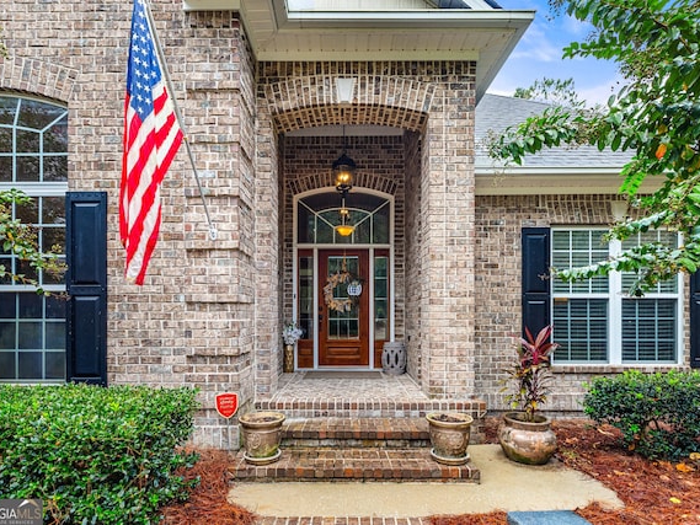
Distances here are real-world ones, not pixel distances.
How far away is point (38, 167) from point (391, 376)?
4942mm

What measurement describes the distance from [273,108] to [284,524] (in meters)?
4.02

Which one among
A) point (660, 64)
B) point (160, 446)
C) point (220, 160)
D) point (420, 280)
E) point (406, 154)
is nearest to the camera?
point (660, 64)

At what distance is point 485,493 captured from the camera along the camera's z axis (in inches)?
148

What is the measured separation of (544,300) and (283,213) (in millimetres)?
3870

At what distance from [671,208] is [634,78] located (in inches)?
74.6

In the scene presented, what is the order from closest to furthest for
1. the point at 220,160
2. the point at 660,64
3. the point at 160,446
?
1. the point at 660,64
2. the point at 160,446
3. the point at 220,160

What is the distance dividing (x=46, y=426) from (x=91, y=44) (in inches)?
145

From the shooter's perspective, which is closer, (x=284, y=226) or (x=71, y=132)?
(x=71, y=132)

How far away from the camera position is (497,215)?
602cm

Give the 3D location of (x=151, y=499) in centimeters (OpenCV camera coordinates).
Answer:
(-130, 156, 303)

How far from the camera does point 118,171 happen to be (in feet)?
15.2

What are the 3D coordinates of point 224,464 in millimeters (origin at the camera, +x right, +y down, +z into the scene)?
(-1136, 1829, 4166)

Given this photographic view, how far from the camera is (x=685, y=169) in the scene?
2.45 metres

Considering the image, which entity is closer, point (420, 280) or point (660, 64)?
point (660, 64)

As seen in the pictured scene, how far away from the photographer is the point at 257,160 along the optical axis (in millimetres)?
5128

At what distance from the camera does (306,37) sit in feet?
15.7

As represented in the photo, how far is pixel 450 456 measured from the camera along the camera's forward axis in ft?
13.3

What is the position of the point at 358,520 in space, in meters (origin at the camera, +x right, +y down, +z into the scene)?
(0.06, 1.88, 3.32)

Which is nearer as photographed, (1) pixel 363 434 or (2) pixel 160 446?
(2) pixel 160 446

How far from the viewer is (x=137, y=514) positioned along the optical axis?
9.65 feet

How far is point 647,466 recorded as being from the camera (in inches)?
170

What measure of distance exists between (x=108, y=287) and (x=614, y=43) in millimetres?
4673
